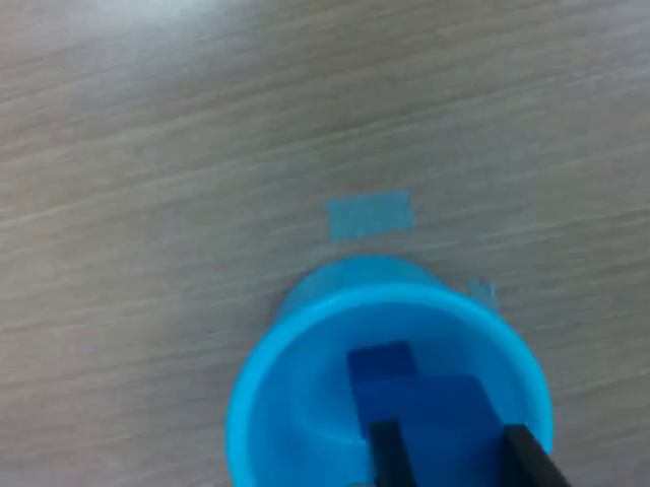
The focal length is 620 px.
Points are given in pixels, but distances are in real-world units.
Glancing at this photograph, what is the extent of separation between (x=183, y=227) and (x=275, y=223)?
0.037 metres

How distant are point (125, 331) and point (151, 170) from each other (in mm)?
68

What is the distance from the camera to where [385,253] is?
25.3cm

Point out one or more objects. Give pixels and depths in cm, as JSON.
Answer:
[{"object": "dark blue cube", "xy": [437, 416], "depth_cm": 15.3}]

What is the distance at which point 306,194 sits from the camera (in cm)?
24.7

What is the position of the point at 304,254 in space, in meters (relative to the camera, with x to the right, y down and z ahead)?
(-0.008, 0.004, 0.252)

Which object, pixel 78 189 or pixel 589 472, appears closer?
pixel 78 189

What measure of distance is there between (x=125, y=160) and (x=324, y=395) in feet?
0.407

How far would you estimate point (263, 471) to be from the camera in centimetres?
20.2

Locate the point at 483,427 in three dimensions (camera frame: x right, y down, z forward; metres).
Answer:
(0.037, 0.042, 0.146)

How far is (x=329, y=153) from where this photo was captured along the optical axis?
24.4 centimetres

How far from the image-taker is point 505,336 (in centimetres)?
18.2

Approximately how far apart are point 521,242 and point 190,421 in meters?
0.158

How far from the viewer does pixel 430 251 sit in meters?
0.253

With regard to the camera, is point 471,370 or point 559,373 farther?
point 559,373

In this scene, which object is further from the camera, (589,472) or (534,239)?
(589,472)

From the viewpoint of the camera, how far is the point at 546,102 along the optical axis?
242 mm

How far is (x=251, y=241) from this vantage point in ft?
0.823
